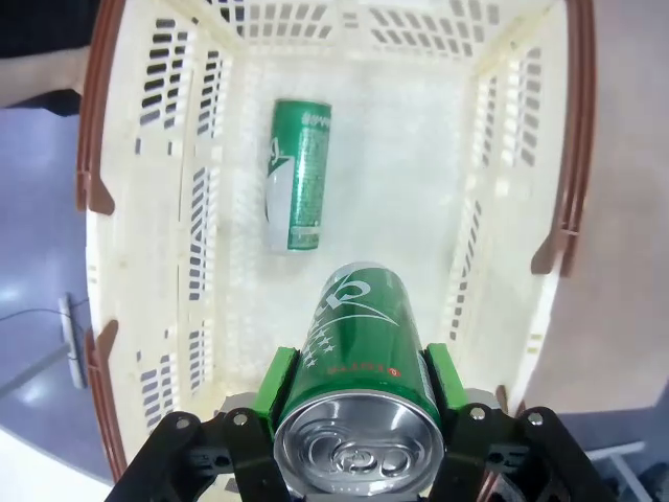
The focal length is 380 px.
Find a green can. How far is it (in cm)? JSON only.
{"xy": [300, 124], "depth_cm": 29.5}
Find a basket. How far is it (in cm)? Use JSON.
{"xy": [463, 99], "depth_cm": 32.1}
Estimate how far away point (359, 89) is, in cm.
32.9
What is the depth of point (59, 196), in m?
1.284
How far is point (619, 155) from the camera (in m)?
0.314
